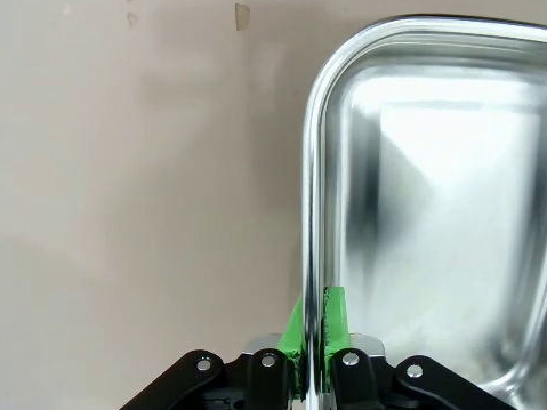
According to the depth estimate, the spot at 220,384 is ten centimetres from the camera.
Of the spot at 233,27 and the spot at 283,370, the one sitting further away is the spot at 233,27.
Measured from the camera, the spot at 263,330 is twenty-three centimetres away.
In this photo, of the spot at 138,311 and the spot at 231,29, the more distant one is the spot at 138,311.
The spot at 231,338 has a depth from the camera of twenty-four centimetres.
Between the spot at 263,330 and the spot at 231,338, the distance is two centimetres.
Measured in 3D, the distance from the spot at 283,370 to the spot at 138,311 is sixteen centimetres.
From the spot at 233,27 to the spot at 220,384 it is fifteen centimetres.
